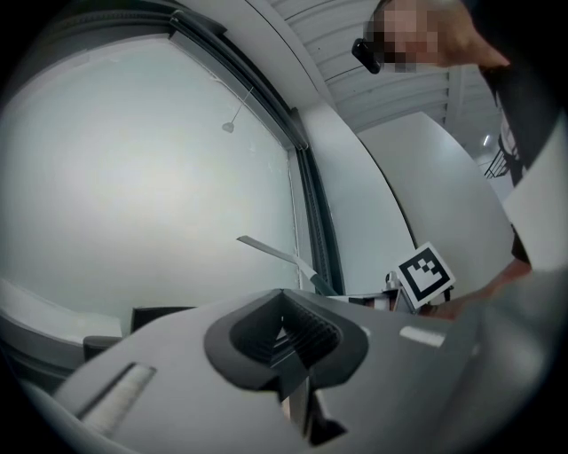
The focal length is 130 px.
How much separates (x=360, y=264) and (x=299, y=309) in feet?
1.319

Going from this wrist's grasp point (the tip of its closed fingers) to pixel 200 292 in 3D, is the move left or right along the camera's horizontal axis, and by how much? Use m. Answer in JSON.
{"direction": "left", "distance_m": 0.124}

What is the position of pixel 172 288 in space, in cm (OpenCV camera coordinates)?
(-13.7, 7.5, 12.8)

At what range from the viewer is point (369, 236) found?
1.334ft

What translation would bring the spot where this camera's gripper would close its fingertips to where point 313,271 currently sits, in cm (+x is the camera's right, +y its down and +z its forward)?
(4.8, 3.2, 13.8)

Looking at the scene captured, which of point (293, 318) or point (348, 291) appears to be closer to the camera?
point (293, 318)

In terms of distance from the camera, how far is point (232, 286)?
0.203 meters

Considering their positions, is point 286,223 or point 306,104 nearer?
point 286,223

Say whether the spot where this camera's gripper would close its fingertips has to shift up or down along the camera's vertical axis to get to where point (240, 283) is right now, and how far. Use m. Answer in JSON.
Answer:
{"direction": "down", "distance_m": 0.045}

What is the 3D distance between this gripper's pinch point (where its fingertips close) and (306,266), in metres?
0.157

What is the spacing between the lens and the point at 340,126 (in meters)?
0.634

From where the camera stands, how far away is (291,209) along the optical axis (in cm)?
49.7

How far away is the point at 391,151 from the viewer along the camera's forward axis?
44.0cm

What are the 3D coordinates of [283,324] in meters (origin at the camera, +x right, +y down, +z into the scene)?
(-0.001, 0.083, 0.100)

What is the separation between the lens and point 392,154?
436 mm

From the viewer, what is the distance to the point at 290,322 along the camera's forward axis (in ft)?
0.301

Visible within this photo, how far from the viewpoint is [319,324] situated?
0.065 m

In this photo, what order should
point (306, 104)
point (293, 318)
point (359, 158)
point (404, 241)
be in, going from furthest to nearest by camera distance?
point (306, 104)
point (359, 158)
point (404, 241)
point (293, 318)

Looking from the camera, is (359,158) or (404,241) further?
(359,158)

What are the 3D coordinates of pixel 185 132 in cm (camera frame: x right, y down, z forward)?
(-19.0, -18.4, 19.2)

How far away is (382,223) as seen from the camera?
39.2 centimetres

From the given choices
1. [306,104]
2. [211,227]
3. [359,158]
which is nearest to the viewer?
[211,227]

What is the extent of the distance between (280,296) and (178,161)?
0.247 meters

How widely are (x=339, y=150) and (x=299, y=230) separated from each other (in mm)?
470

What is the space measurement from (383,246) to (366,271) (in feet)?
0.329

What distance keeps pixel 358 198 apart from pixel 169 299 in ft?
1.896

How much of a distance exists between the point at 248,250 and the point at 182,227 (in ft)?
0.423
